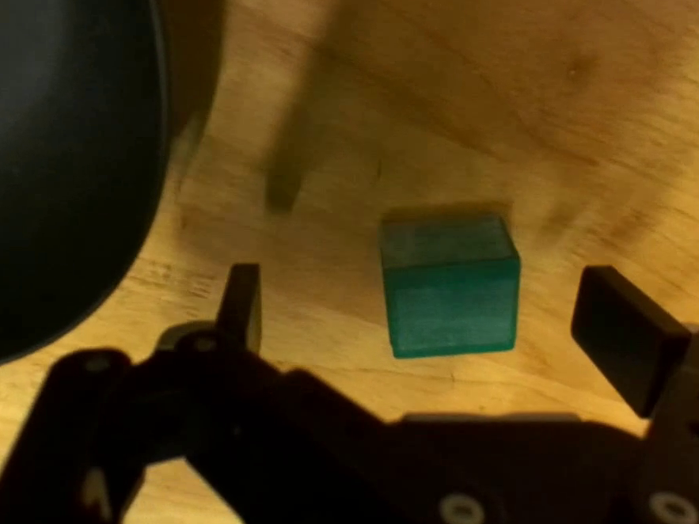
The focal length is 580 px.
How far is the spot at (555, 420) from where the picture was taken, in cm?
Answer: 9.7 cm.
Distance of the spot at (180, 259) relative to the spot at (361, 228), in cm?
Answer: 6.3 cm.
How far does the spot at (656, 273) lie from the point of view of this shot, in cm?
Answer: 20.1 cm.
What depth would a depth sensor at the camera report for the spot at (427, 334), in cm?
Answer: 17.2 cm.
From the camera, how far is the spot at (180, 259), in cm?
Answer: 19.7 cm.
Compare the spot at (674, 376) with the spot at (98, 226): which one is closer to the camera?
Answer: The spot at (674, 376).
